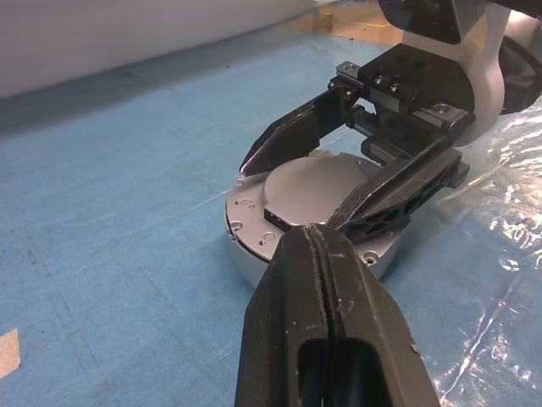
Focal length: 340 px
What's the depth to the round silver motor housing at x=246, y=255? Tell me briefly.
The distance from the camera to the round silver motor housing at x=246, y=255 is 15.2 centimeters.
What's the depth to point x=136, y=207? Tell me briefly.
The distance from the camera to point x=136, y=207 is 24.0 centimeters.
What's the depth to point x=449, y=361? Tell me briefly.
The distance from the camera to point x=449, y=361 is 14.0 centimeters.
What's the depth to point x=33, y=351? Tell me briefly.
The distance from the camera to point x=33, y=351 is 15.7 centimeters.
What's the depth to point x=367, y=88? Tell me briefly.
The distance from the camera to point x=367, y=88 is 16.9 centimeters.
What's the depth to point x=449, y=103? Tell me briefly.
The distance from the camera to point x=449, y=103 is 15.2 centimeters.
